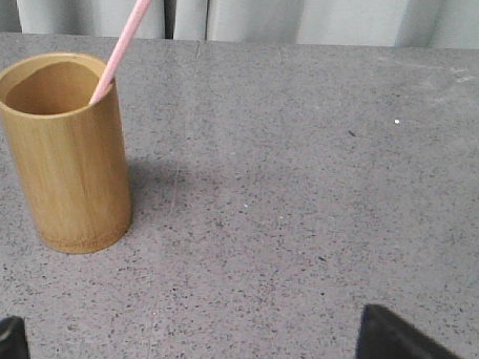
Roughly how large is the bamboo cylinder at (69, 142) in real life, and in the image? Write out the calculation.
Real span: about 14.6 cm
Endpoints: (43, 54), (102, 248)
Span in pixels = sqrt((102 - 43)^2 + (248 - 54)^2) = 203 px
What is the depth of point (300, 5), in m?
0.655
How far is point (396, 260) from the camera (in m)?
0.394
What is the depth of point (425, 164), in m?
0.477
